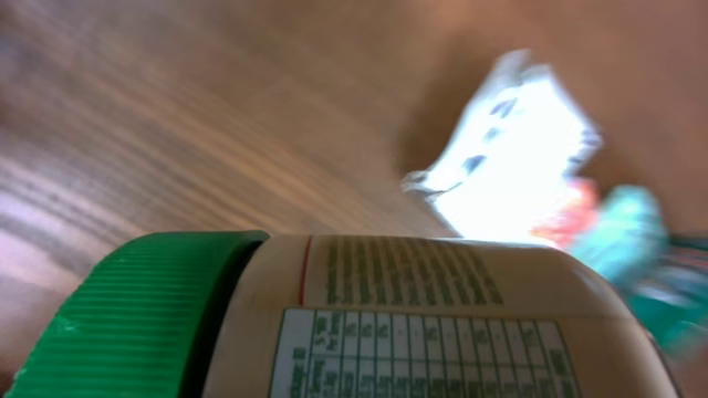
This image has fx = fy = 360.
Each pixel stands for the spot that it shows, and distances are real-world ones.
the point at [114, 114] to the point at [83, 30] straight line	4 centimetres
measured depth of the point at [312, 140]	23 centimetres
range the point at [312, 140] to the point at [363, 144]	3 centimetres
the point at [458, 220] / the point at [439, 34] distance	13 centimetres
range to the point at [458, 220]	26 centimetres
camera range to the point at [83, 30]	19 centimetres
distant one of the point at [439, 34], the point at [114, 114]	the point at [439, 34]
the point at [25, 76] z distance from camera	18 centimetres
